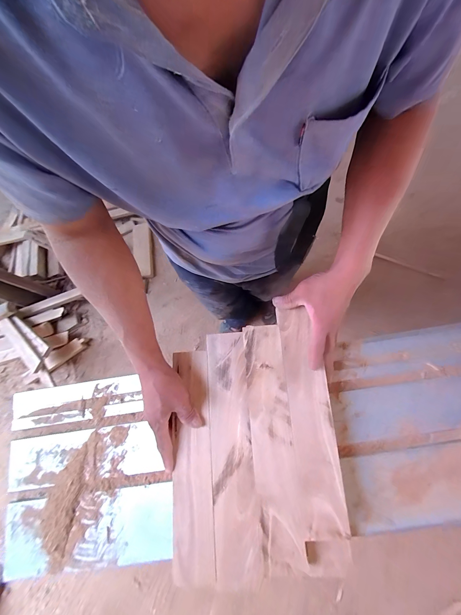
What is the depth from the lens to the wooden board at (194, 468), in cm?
40.1
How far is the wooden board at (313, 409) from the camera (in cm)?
40.1
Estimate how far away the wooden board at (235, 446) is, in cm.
40.0
